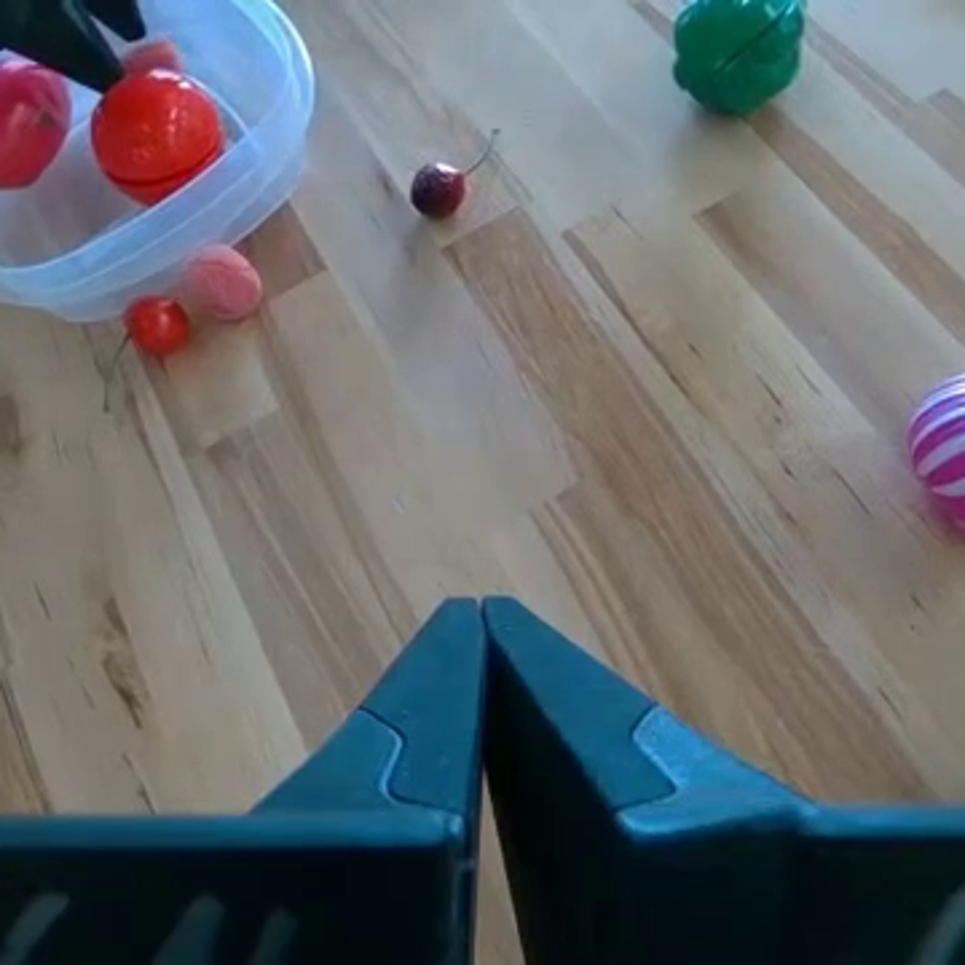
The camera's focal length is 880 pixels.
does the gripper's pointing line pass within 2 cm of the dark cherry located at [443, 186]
no
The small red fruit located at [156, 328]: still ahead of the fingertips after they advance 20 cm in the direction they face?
yes
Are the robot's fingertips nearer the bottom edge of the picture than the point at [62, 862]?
no
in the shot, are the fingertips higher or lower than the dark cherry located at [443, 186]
lower
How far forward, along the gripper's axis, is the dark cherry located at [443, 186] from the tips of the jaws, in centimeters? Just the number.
29.2
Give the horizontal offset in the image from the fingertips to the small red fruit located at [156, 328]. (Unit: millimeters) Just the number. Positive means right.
-112
